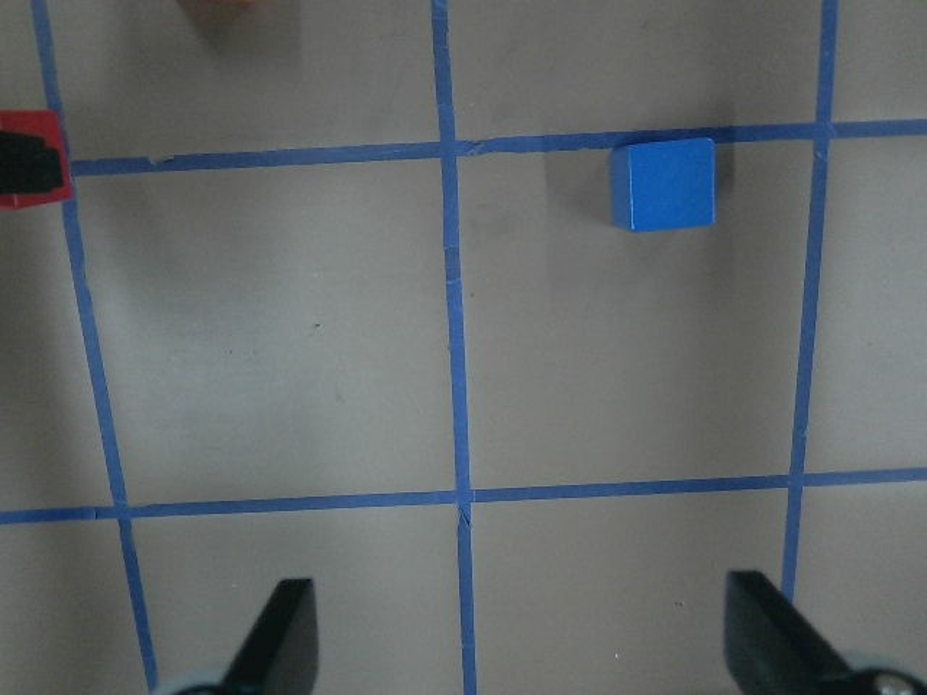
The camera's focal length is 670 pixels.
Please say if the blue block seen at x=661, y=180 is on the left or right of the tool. right
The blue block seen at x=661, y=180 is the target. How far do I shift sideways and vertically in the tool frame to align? 9.9 cm right / 12.8 cm up
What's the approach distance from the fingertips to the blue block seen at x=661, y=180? roughly 24.1 cm
